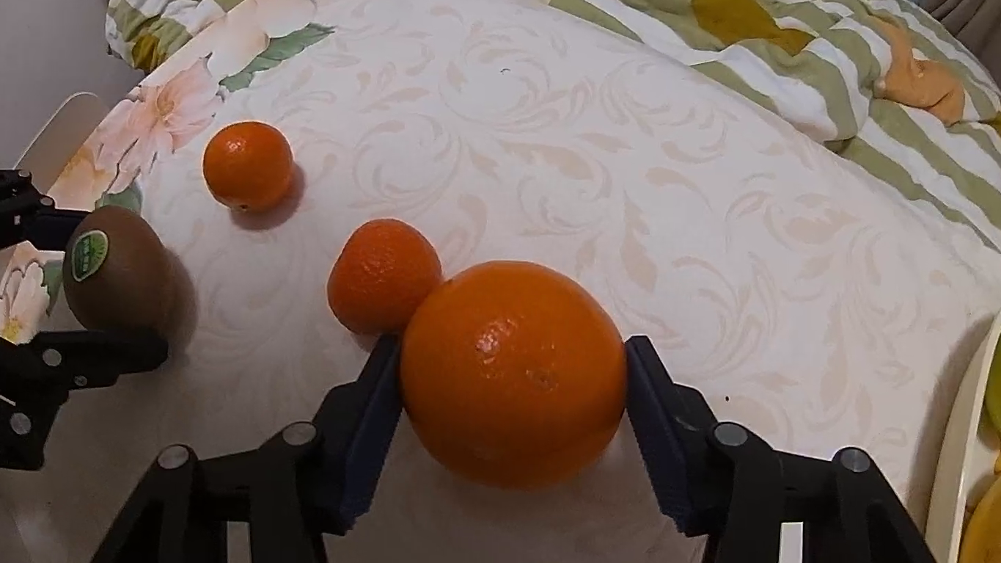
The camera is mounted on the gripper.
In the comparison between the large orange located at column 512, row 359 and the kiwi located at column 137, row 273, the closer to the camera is the large orange.
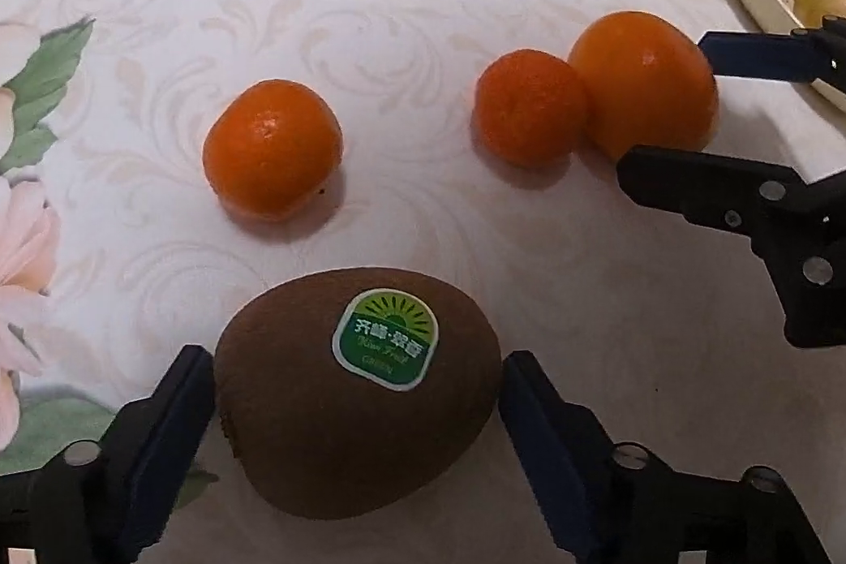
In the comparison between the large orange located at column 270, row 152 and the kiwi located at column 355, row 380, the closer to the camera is the kiwi.
